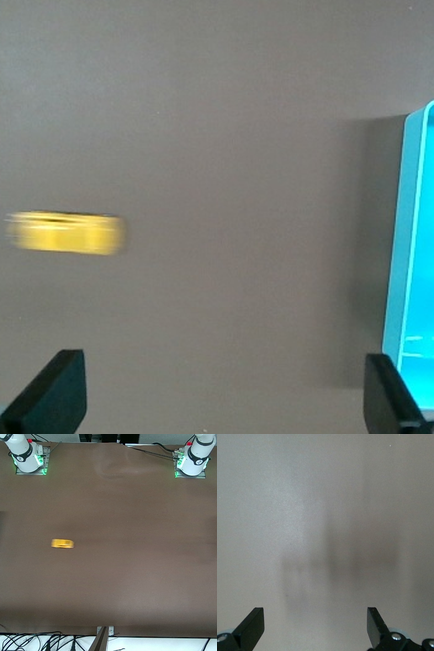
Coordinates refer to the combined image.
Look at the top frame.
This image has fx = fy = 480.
Along the approach axis only, how far from the fingertips to the cyan bin at 404,263 in m? 0.337
Give the lateral move that would center the gripper on the cyan bin at 404,263. Answer in m. right 0.166
